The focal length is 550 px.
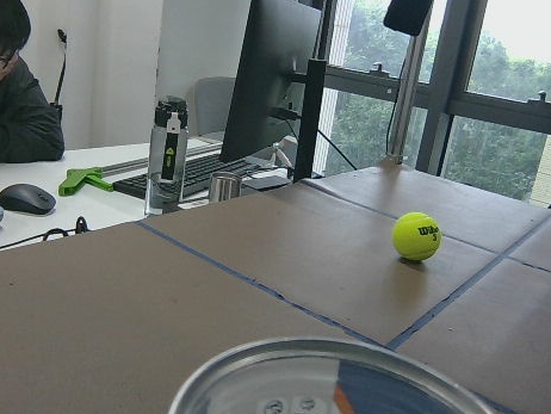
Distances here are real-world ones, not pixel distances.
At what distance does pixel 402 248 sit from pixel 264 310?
266 mm

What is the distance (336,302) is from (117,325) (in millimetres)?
243

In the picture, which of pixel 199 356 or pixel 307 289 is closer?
pixel 199 356

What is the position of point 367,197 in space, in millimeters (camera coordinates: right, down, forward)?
(178, -19, 1070)

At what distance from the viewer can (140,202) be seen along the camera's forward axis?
3.809 ft

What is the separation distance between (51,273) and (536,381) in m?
0.507

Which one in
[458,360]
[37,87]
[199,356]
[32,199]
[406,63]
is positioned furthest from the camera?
[37,87]

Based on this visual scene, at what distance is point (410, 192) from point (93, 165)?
0.761 meters

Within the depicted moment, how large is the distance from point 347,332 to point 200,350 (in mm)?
158

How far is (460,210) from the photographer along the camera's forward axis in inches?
42.52

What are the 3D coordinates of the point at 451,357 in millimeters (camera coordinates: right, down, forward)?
(175, 150, 560)

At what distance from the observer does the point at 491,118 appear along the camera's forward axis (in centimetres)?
260.2

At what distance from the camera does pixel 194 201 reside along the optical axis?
3.787ft

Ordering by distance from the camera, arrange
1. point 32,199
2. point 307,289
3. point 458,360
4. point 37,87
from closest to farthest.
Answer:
point 458,360
point 307,289
point 32,199
point 37,87

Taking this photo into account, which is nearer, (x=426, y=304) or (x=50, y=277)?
(x=50, y=277)

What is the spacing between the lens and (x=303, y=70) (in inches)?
51.94

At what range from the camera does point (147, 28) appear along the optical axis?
2295mm

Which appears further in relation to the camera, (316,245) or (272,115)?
(272,115)

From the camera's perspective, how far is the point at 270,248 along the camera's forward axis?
0.759 m

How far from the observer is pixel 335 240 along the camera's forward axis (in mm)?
825

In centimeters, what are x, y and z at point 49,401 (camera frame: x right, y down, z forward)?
(-16.9, 14.5, 42.1)

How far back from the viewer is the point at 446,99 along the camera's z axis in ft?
8.739
